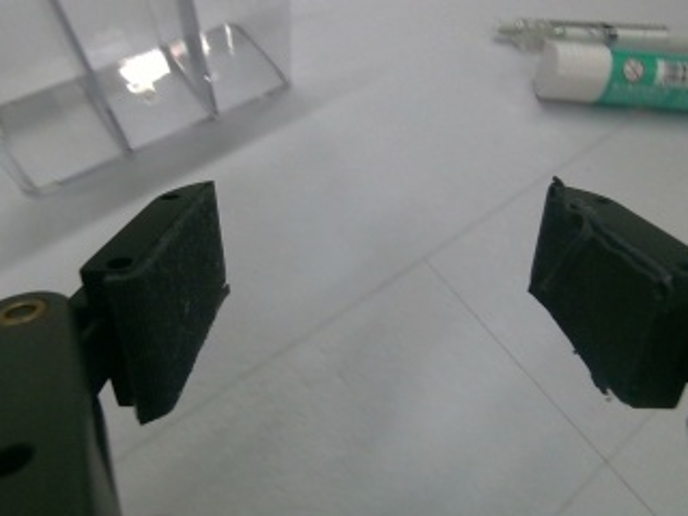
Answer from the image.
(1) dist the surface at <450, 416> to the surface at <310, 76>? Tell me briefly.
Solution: Approximately 6.7 inches.
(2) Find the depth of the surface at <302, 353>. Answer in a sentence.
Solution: The surface at <302, 353> sits about 6.4 inches away.
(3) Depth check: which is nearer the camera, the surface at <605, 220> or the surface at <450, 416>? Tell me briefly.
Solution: The surface at <605, 220>, I think.
